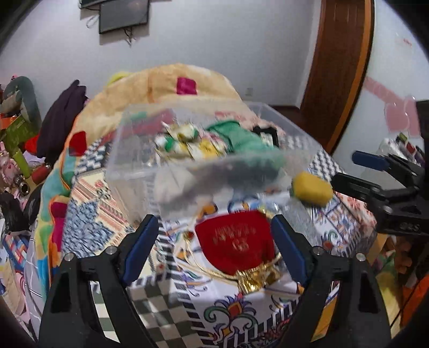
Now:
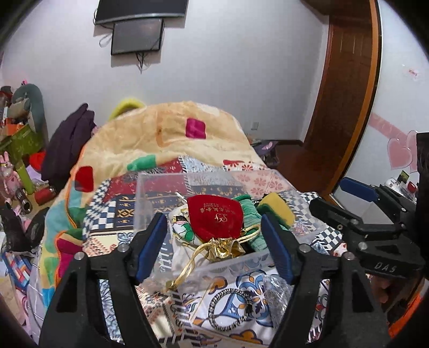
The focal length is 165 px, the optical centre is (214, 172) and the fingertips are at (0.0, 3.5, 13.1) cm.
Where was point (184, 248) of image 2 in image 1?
[166, 162]
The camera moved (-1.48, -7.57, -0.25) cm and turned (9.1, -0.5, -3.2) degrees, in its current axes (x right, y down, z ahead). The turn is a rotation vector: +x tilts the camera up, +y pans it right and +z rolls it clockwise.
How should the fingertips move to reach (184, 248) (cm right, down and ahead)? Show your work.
Same point in image 1: (166, 162)
Lens distortion: too large to triangulate
Depth ≈ 18.3 cm
Right of the camera ≈ -3.7 cm
Down from the camera ≈ 9.1 cm
Offset = (right, down, depth) − fingertips = (-3.7, 9.1, 18.3) − (0.0, 3.5, 13.1) = (-3.7, 5.6, 5.2) cm
Between the fingers? no
